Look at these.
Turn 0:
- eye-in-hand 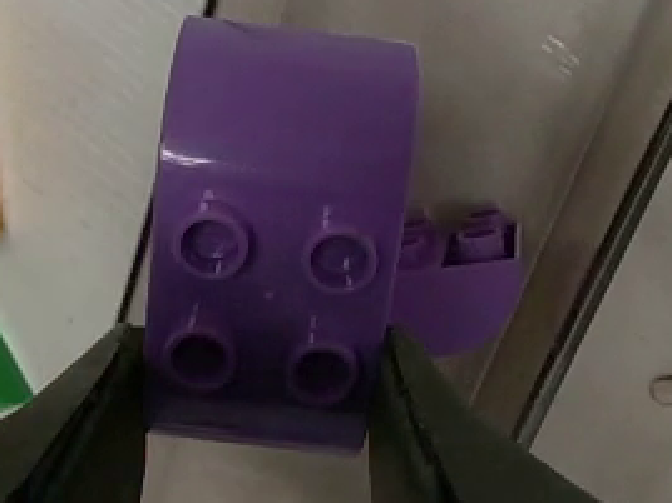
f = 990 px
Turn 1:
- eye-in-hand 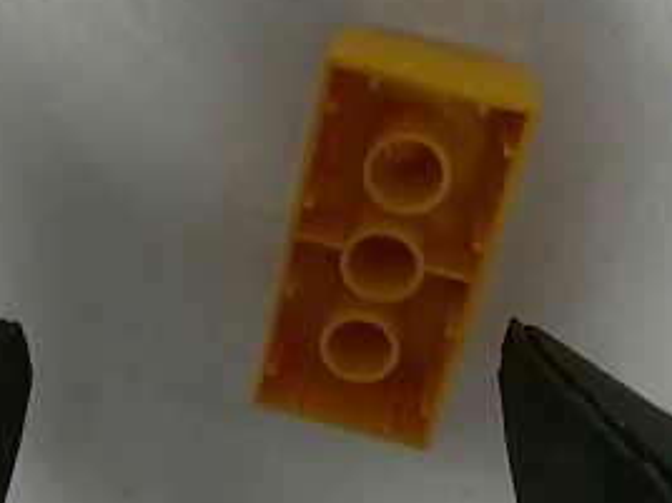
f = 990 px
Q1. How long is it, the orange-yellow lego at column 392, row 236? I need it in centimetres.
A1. 7 cm

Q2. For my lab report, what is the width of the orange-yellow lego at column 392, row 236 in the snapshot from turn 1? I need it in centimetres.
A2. 3 cm

